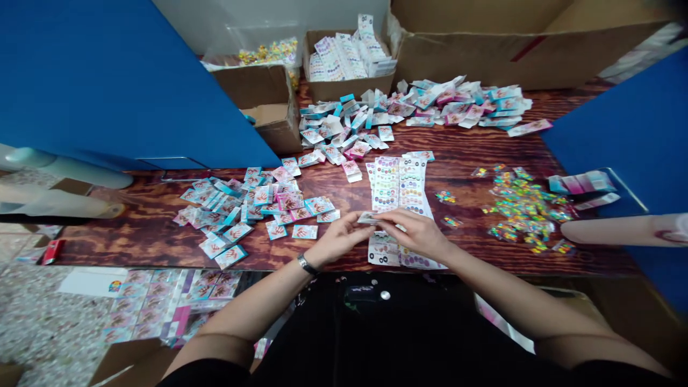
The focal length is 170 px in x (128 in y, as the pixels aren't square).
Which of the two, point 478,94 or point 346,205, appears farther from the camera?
point 478,94

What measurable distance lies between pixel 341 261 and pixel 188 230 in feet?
1.38

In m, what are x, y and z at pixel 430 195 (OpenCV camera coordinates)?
(0.250, 0.009, 0.459)

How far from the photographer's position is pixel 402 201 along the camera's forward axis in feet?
1.42

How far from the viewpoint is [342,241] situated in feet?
0.86

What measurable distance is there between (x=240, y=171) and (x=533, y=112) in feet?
3.37

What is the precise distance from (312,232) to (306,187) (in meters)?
0.17

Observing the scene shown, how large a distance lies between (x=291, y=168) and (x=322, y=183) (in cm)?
10.9

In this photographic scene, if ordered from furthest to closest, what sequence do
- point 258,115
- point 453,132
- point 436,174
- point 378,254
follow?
point 258,115, point 453,132, point 436,174, point 378,254

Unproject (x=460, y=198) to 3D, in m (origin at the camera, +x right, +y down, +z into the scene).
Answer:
(0.327, 0.020, 0.451)

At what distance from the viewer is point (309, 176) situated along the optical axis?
0.50 m

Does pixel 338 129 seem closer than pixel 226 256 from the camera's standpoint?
No

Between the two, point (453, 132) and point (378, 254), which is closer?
point (378, 254)

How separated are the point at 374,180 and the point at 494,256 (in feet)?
1.24

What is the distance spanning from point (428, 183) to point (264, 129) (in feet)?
1.60

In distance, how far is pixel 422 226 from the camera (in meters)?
0.25

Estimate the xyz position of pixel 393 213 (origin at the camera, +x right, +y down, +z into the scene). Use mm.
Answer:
(91, 45, 279)

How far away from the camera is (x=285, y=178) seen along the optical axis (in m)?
0.47

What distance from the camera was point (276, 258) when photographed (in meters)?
0.41

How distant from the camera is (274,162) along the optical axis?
1.542 ft

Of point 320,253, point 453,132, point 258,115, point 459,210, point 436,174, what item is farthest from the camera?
point 258,115

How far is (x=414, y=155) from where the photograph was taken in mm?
501

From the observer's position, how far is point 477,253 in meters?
0.40
